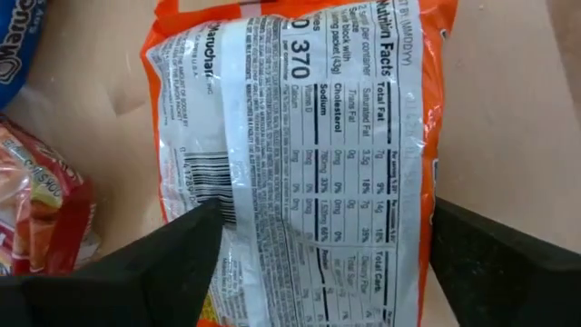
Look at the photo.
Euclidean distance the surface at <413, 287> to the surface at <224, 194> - 3 inches
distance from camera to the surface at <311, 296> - 4 inches
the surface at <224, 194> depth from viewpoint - 4 inches
